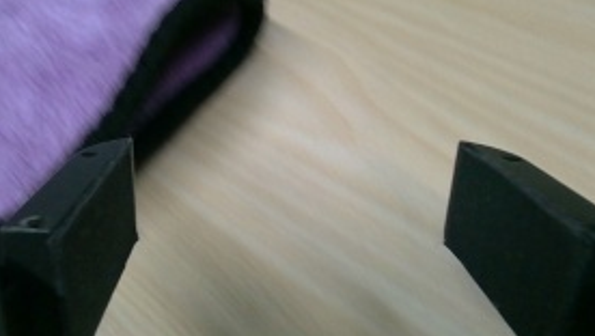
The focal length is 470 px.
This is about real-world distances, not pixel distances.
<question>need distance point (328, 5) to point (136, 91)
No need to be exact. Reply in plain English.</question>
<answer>9 cm</answer>
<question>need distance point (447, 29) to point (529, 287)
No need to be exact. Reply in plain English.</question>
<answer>13 cm</answer>
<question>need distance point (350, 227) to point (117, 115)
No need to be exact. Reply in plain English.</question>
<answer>7 cm</answer>
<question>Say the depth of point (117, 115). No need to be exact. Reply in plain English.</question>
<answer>Estimated at 13 cm.</answer>
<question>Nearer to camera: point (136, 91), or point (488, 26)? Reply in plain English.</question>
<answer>Pretty sure it's point (136, 91).</answer>
